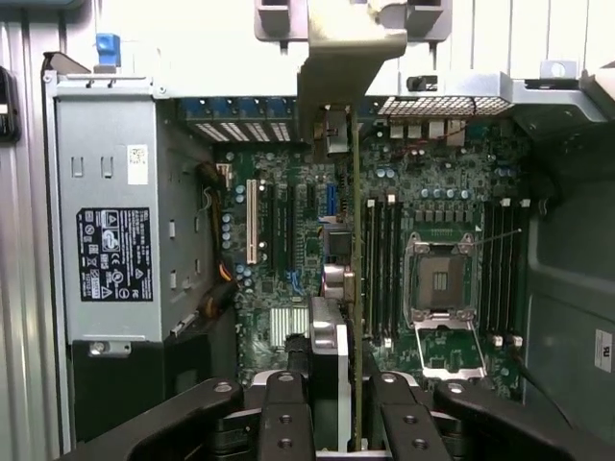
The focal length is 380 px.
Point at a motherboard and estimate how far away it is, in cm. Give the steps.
Pixel: (445, 194)
Edge pixels: (225, 259), (524, 259)
Size in pixels = 524 − 225 = 299 px
Actual size ≈ 31.5 cm
Distance = focal length × actual size / size in pixels = 380 × 31.5 / 299 = 40.0 cm
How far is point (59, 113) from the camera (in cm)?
24.8
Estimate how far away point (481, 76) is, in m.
0.240
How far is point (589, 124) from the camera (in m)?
0.268
